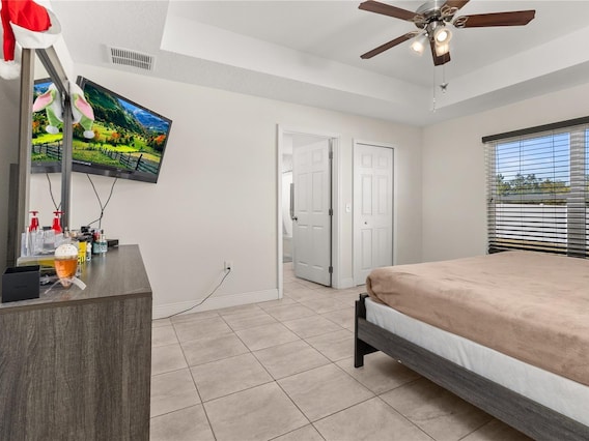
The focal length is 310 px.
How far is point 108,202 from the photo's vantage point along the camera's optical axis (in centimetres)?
304

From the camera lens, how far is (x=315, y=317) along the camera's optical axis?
3.21m

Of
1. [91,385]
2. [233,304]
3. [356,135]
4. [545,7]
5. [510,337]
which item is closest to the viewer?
[91,385]

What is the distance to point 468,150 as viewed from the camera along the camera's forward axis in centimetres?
431

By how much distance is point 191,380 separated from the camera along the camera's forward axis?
208cm

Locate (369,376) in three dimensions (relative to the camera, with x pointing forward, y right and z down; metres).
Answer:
(2.06, 0.51, 1.04)

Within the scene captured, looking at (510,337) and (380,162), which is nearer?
(510,337)

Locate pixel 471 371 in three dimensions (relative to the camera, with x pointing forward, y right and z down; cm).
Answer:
(148, 86, 73)

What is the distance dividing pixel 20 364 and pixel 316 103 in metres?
3.68

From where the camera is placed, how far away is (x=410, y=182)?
4.96m

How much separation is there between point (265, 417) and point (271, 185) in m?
2.59

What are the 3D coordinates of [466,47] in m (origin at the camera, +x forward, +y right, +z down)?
(3.09, 1.75, -1.77)

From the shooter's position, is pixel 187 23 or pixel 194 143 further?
pixel 194 143

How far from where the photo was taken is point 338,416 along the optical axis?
1.67 metres

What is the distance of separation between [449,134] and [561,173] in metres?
1.61

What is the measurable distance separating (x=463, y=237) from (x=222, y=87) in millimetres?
3756

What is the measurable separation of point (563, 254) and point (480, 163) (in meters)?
1.48

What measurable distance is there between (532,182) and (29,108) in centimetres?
453

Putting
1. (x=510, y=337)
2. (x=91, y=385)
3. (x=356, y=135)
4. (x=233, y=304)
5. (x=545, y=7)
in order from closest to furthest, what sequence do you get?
(x=91, y=385), (x=510, y=337), (x=545, y=7), (x=233, y=304), (x=356, y=135)

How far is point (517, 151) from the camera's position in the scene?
374 centimetres

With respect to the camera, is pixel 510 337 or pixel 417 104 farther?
pixel 417 104

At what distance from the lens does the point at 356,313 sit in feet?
7.26

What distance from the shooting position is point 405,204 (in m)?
4.94
